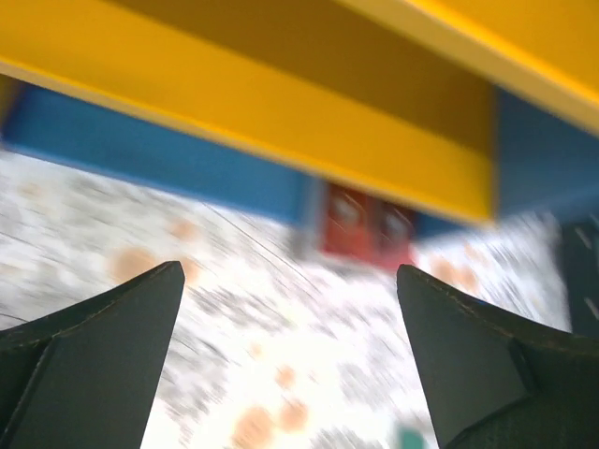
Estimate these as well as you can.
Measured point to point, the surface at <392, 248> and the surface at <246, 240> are 5.9 in apart.
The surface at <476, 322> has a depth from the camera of 3.4 in.
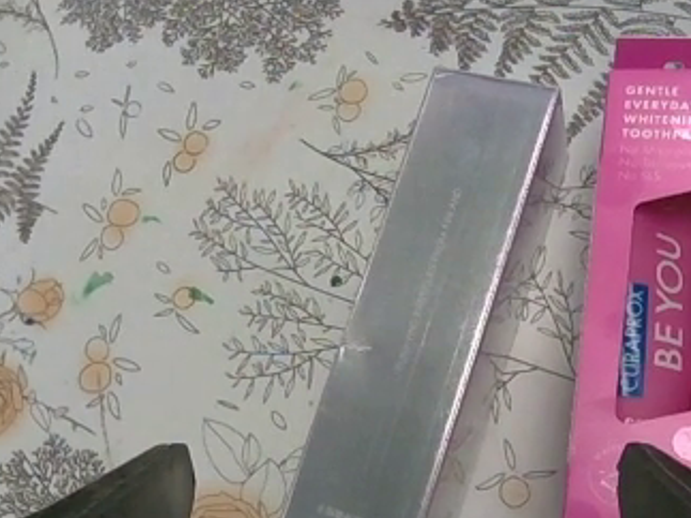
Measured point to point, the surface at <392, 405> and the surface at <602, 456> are 2.2 in apart.
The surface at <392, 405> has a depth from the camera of 8.6 in.
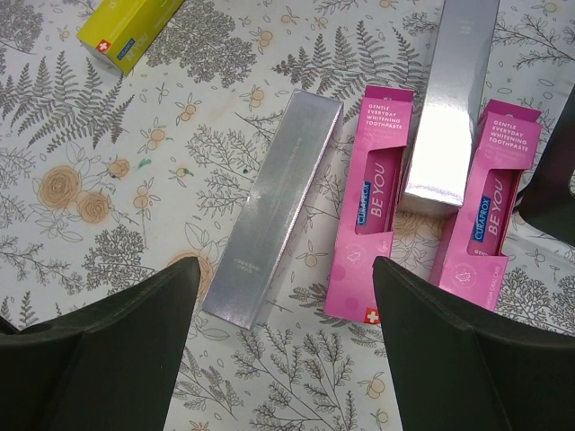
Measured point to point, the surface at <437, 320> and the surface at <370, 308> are 5.7 in apart.
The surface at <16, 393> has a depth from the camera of 2.2 in.
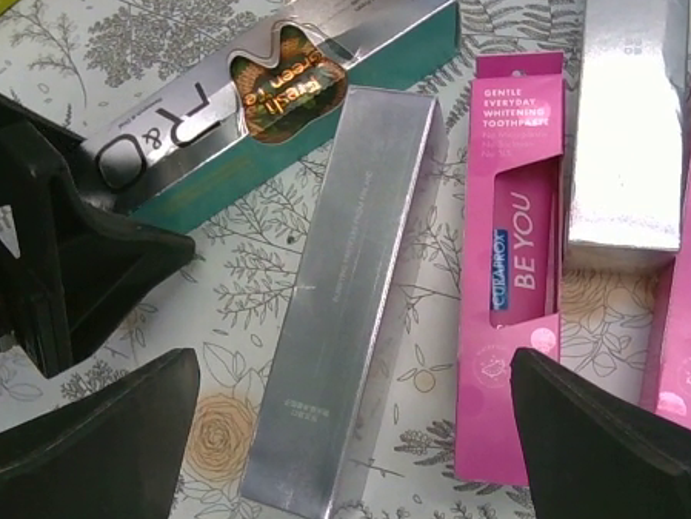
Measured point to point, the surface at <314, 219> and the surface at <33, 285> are 4.0 in apart.
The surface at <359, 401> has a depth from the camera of 8.6 in.
